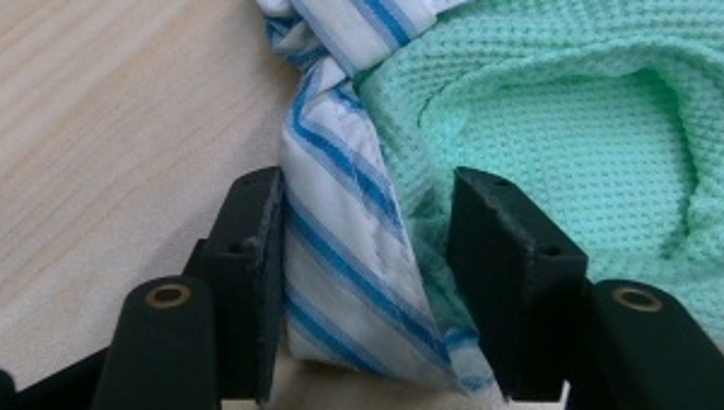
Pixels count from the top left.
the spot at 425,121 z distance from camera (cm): 10.2
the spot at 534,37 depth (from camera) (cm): 11.8
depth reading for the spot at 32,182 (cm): 11.1
